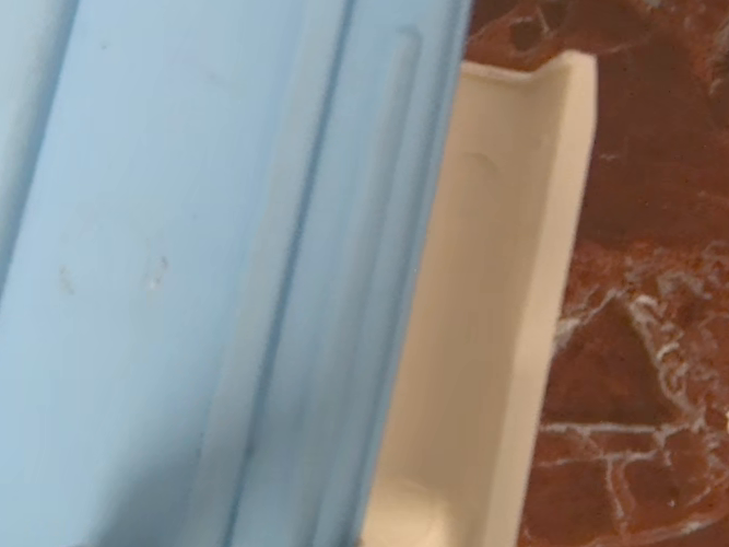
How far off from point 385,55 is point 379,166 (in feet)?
0.045

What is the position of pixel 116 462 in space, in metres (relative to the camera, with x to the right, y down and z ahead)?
(-0.034, 0.024, 0.100)

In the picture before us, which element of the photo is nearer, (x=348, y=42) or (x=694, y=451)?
(x=348, y=42)

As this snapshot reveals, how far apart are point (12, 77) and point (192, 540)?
0.068m

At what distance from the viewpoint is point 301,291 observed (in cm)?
9.6

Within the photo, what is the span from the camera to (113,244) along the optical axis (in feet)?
0.333

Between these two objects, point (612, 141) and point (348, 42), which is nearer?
point (348, 42)

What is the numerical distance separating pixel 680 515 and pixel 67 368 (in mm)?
225

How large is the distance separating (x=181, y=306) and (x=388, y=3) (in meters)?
0.047

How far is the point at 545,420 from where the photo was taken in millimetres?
274

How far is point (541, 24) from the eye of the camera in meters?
0.278

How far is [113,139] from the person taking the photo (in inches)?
4.02

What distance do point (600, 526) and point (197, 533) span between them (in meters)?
0.204

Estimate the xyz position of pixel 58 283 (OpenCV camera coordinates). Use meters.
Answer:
(-0.045, 0.002, 0.103)

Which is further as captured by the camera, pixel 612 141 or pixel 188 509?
pixel 612 141

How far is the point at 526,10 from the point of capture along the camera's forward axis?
279 mm

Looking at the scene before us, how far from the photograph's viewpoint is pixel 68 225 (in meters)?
0.103

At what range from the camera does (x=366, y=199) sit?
0.096 m

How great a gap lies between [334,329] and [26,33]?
6.4cm

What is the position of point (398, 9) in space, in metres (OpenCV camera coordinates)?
(0.004, -0.032, 0.096)

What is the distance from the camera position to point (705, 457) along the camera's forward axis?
27.1cm
